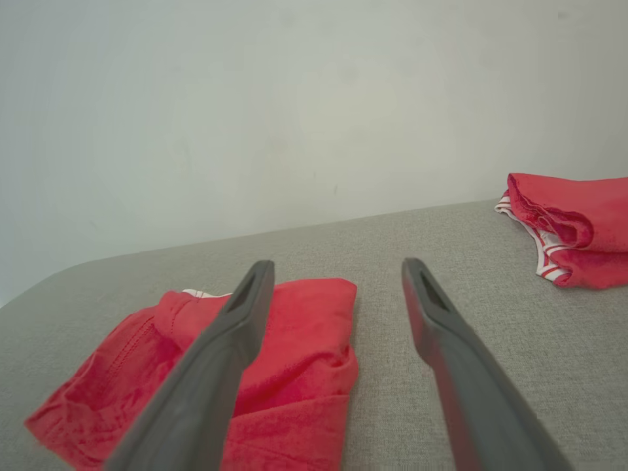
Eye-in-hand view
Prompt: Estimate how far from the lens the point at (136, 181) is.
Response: Approximately 705 mm.

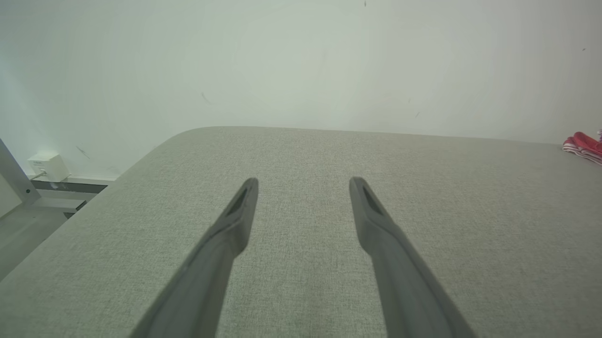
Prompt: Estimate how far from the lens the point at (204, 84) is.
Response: Approximately 604 mm.

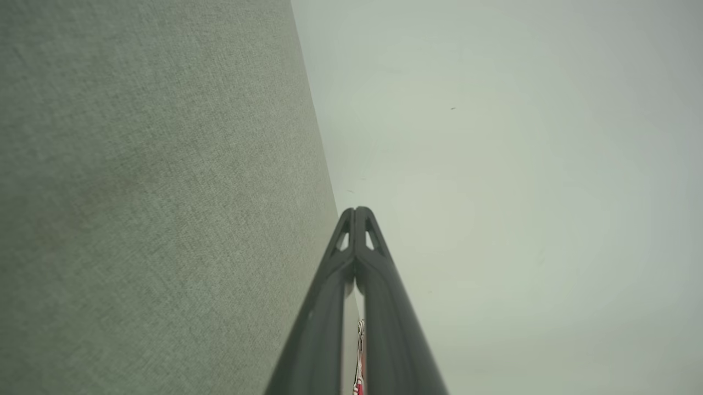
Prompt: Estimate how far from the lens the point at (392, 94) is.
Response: Approximately 444 mm.

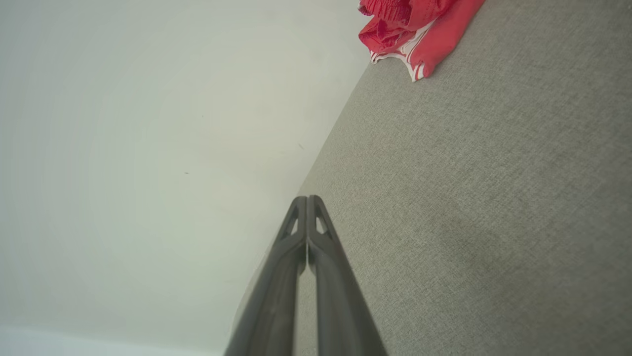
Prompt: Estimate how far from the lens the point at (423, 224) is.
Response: Approximately 188 mm.

